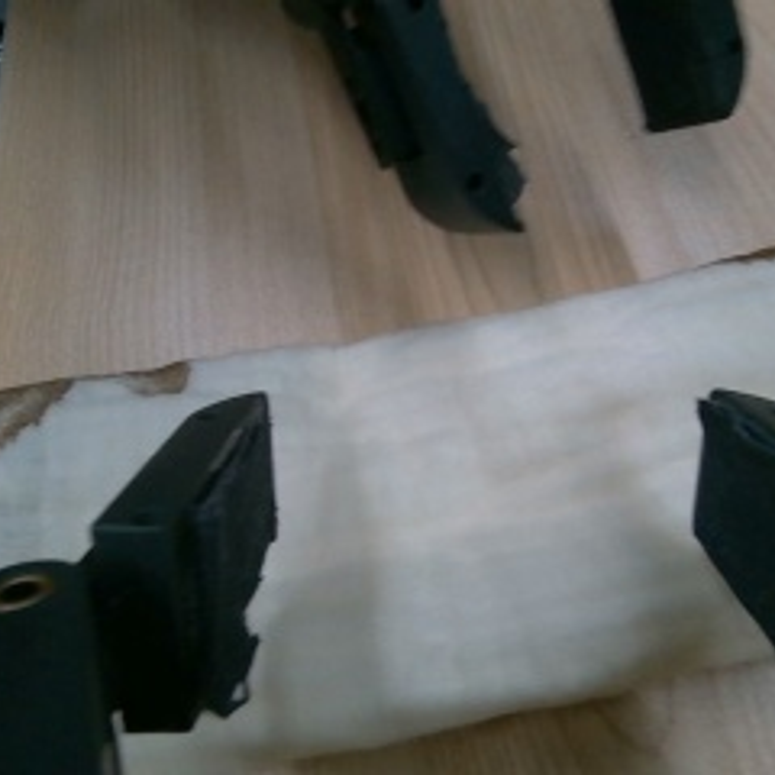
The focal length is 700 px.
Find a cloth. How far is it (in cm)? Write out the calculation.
Pixel: (495, 586)
Endpoints: (488, 321), (558, 702)
Apparent size = √((558 − 488)² + (702 − 321)²) = 387 px
Actual size ≈ 7.3 cm
Depth = focal length × actual size ÷ apparent size = 700 × 7.3 ÷ 387 = 13.2 cm
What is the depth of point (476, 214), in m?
0.12
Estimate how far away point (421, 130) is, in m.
0.12
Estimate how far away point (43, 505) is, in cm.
13.5
